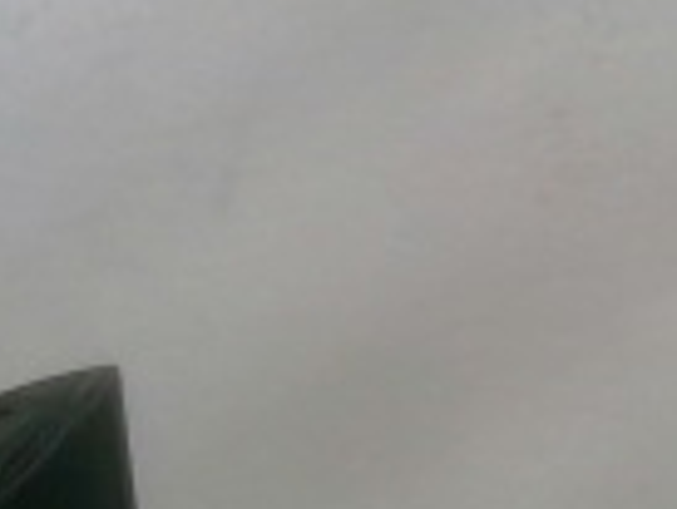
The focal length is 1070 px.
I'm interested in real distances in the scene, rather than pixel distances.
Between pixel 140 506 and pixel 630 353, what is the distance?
108mm

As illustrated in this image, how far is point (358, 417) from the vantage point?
0.22m

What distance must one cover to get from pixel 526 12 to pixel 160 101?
3.01 inches

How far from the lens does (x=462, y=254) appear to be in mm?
221

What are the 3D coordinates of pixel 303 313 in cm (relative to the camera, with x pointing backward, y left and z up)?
(-22.5, 0.7, -1.3)

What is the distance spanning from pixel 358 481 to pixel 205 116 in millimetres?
82

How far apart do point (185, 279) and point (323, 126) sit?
4.3cm

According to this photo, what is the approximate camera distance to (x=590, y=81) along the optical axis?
0.714ft

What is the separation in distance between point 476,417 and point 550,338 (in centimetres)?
2.3

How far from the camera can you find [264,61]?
22.5 cm

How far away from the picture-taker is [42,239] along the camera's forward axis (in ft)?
0.76

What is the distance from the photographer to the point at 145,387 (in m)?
0.23

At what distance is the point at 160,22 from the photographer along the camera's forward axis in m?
0.23

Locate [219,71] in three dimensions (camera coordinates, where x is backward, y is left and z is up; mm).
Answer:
(-226, 23, 37)

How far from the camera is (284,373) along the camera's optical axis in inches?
8.87

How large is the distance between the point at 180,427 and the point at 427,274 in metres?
0.06

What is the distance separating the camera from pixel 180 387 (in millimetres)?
228

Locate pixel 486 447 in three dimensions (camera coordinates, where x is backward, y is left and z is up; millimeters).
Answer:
(-220, -31, -40)
